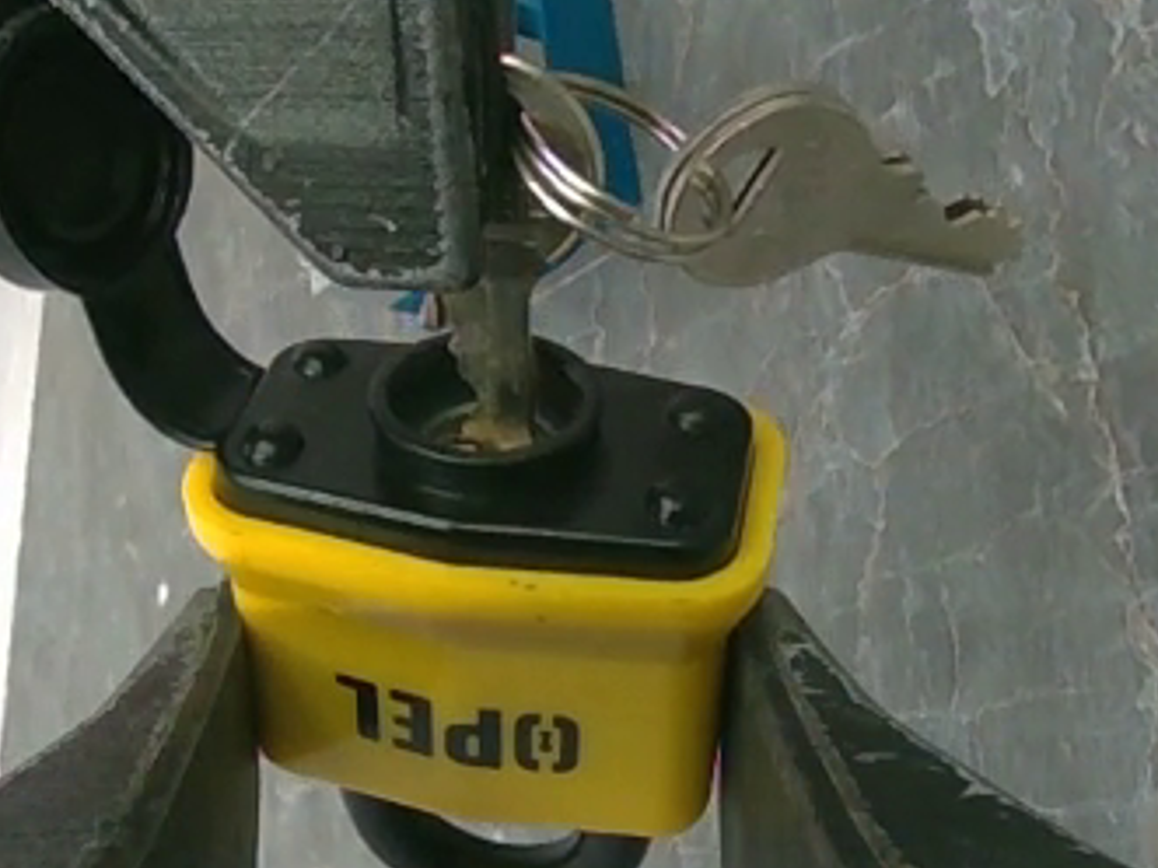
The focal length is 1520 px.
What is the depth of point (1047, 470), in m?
0.218
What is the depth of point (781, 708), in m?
0.112
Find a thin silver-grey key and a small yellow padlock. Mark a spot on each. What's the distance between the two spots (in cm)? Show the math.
Thin silver-grey key: at (830, 201), depth ≈ 11.8 cm
Small yellow padlock: at (491, 589), depth ≈ 12.1 cm
Difference across the image ≈ 4.0 cm
Depth difference = 12.1 - 11.8 = 0.3 cm
Total distance = √(difference across the image² + depth difference²) = √(4.0² + 0.3²) = 4.0 cm
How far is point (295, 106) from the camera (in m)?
0.111
